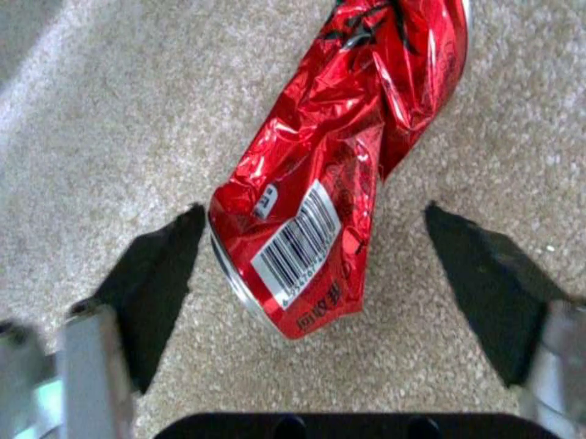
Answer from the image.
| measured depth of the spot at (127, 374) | 7.2 cm |
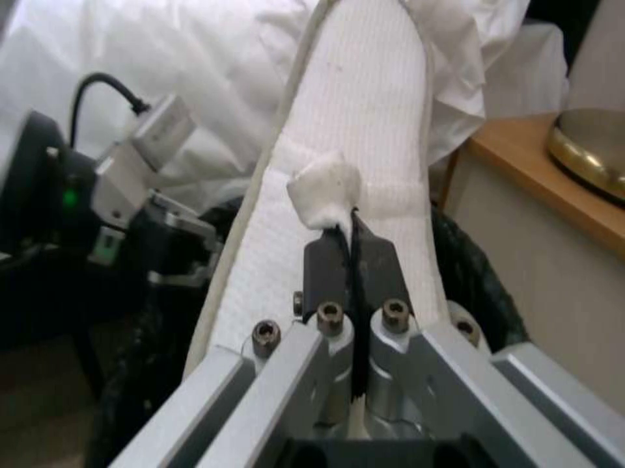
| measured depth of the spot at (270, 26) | 40.4 cm |
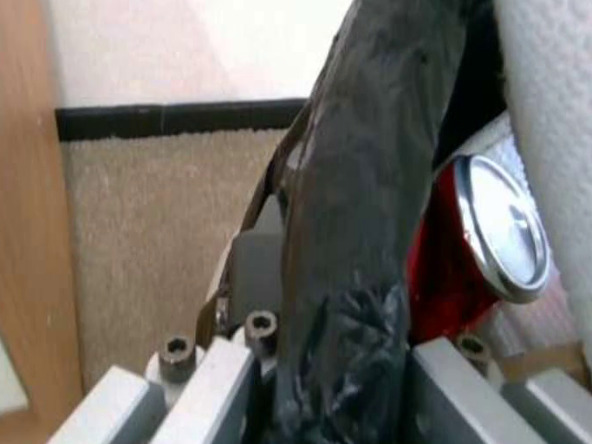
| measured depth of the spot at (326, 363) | 7.8 cm |
